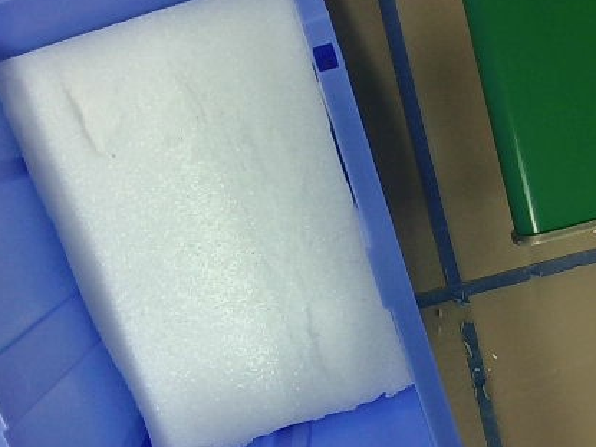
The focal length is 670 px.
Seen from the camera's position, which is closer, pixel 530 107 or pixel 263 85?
pixel 530 107

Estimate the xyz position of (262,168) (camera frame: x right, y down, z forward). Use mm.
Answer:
(-21, -32, 394)

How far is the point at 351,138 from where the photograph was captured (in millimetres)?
282

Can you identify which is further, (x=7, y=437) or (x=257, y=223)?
(x=257, y=223)

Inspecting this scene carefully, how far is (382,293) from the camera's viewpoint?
0.947 feet

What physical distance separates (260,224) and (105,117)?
0.106 metres

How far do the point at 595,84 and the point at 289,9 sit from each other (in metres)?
0.170

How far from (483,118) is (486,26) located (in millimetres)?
82

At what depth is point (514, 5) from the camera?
327 mm

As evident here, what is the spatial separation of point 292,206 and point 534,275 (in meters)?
0.165

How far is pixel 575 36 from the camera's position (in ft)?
1.072

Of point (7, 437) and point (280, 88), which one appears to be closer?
point (7, 437)

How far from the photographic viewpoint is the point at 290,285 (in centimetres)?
40.6

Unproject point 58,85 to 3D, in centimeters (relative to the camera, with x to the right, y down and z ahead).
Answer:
(-13.4, -7.8, 39.3)

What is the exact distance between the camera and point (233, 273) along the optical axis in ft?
1.333

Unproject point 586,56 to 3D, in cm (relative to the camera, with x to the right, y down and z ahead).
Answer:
(14.7, -8.5, 32.8)

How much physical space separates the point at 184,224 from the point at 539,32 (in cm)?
22.4

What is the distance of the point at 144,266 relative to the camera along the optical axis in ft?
1.340

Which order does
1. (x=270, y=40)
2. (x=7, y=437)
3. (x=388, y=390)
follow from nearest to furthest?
1. (x=7, y=437)
2. (x=270, y=40)
3. (x=388, y=390)

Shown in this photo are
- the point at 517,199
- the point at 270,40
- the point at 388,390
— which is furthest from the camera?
the point at 388,390

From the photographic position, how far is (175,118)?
15.41 inches

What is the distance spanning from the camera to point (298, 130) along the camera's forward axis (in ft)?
1.273

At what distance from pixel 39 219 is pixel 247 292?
0.413ft
